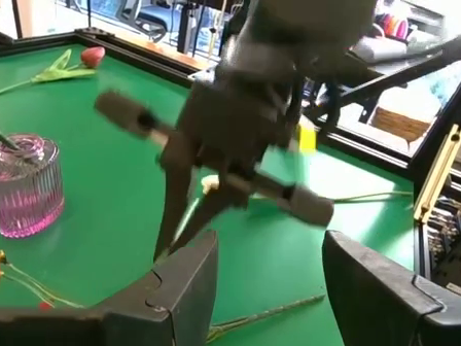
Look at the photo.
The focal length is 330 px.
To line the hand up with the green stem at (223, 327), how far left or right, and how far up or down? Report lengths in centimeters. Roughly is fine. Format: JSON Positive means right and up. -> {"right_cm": -2, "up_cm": -15}
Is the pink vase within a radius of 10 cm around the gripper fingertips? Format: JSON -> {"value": false}
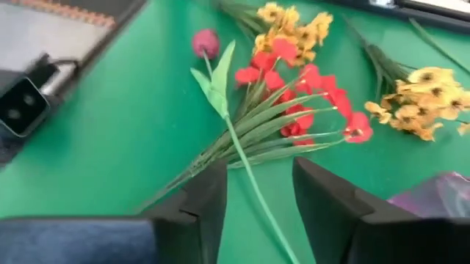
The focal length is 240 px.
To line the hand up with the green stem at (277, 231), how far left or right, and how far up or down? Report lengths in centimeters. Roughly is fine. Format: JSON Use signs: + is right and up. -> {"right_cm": 3, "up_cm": -10}
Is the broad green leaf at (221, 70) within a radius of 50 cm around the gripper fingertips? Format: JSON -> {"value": true}
